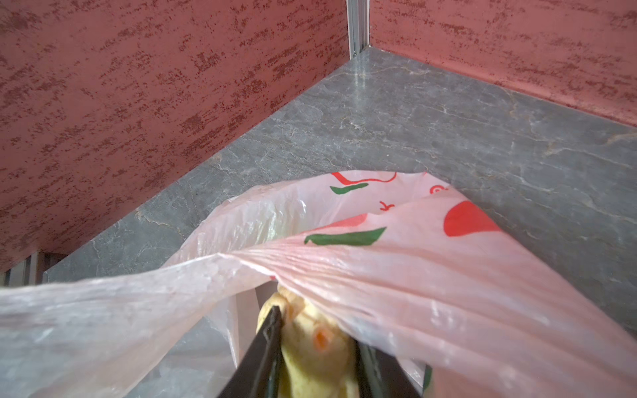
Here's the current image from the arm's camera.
| pixel column 229, row 121 distance from viewpoint | 45.7 cm. |
| camera-to-beige lumpy fruit at column 312, row 347 distance | 7.6 cm. |
| estimated depth of pixel column 497, row 19 | 33.6 cm. |
